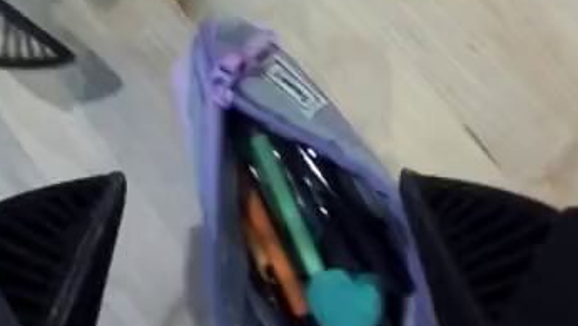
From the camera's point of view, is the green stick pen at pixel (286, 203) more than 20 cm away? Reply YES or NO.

YES

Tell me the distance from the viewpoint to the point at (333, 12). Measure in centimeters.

38.2

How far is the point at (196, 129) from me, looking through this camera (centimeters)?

32.6

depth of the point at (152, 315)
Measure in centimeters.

37.8

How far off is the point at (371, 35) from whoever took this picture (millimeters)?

380

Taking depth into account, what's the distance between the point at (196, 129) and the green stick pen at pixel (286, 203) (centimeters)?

6.4

